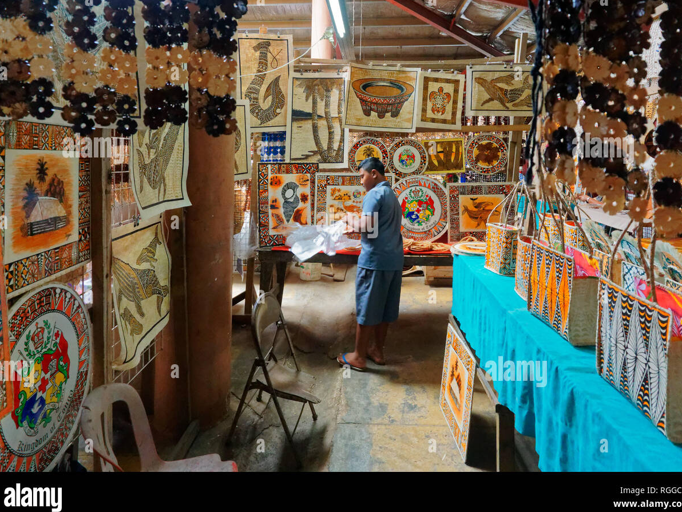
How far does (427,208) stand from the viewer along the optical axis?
4918 mm

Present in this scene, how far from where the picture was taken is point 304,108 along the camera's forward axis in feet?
14.0

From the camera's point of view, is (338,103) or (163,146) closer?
(163,146)

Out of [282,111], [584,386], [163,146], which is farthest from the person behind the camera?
[282,111]

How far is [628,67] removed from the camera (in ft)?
3.06

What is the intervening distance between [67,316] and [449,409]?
7.78 ft

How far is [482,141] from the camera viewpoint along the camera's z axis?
481cm

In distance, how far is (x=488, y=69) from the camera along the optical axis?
13.5 ft

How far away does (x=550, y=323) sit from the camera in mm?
2046

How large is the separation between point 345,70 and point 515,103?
63.3 inches

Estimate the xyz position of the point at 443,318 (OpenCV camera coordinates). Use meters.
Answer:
(1.23, 0.75, 5.48)

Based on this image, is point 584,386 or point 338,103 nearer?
point 584,386

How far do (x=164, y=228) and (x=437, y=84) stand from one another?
2856 mm

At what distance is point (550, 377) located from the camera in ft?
5.74

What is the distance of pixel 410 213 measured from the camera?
493 centimetres

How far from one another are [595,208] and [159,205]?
8.75 feet

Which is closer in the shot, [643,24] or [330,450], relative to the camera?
[643,24]

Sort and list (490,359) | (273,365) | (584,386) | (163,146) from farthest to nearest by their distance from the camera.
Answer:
1. (273,365)
2. (490,359)
3. (163,146)
4. (584,386)

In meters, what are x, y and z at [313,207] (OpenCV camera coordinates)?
(-0.29, -0.52, 4.81)

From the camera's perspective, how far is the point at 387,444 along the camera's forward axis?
2.95 meters

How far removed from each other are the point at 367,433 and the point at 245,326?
99.8 inches

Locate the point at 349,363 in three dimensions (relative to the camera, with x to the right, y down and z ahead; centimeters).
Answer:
(8, 97, 414)

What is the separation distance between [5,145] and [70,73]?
417 mm
